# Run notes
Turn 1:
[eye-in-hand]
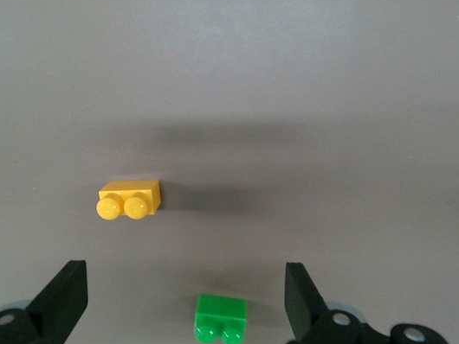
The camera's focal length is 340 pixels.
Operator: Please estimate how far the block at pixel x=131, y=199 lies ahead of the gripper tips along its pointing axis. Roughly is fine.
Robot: Close to 202 mm.
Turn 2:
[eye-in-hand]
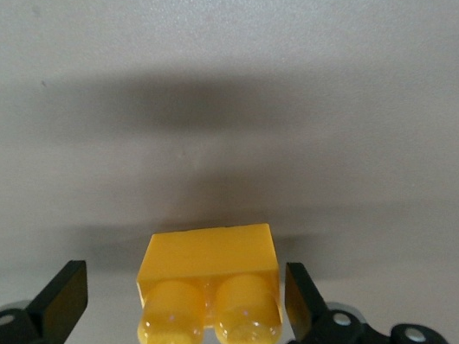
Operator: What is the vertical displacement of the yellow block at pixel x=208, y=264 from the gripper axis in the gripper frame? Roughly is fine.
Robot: Estimate: 9 mm up.
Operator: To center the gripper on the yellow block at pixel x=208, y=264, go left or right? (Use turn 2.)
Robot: Easy: right.
